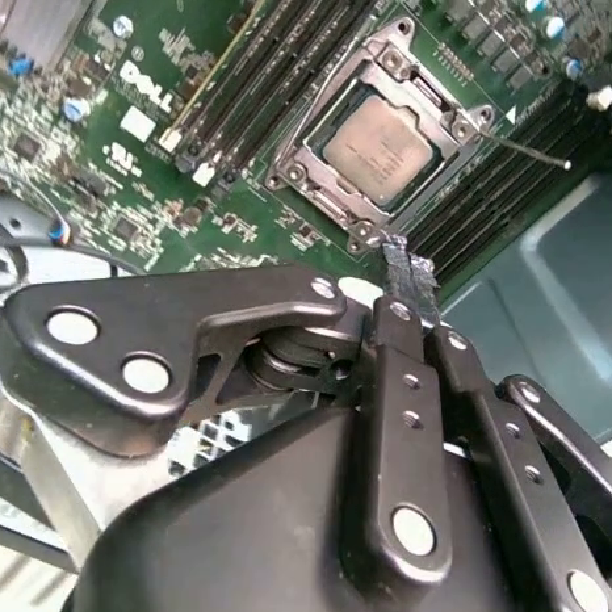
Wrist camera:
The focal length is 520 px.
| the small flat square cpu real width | 4.3 cm. |
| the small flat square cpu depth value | 25.0 cm. |
